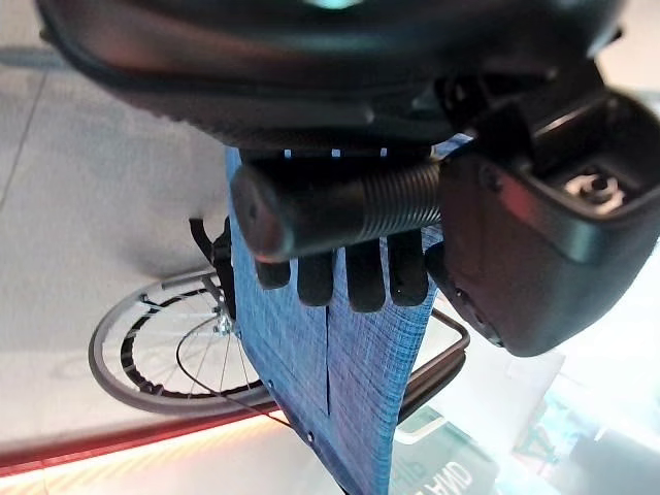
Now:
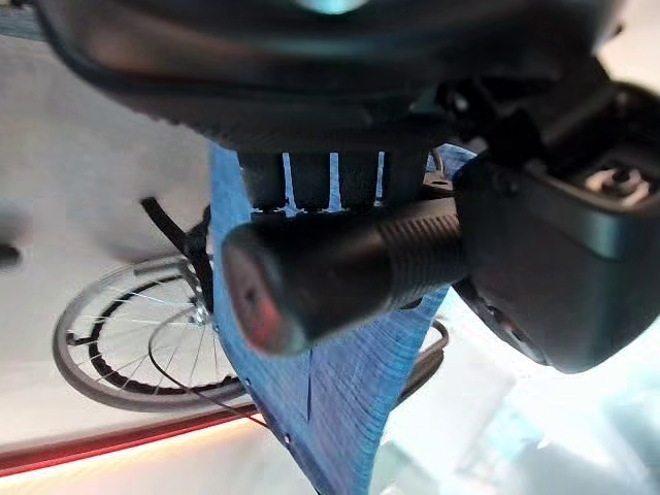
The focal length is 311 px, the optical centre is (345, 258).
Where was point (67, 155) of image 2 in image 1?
[108, 184]
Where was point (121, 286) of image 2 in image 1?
[149, 300]
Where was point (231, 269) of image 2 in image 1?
on the gripper
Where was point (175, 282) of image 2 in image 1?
[199, 295]
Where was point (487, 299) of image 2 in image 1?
on the gripper
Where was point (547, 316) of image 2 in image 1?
on the gripper
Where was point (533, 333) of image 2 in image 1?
on the gripper
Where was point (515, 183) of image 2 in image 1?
on the gripper
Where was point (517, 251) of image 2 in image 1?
on the gripper
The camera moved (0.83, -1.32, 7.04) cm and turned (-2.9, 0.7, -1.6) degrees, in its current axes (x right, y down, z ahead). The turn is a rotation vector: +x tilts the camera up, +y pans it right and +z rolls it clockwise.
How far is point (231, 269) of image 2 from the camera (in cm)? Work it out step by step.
Same point in image 1: it moves with the camera, so can't triangulate
Depth ≈ 8.8 cm
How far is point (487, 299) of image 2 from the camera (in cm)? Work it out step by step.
Same point in image 1: it moves with the camera, so can't triangulate
Depth ≈ 9.6 cm
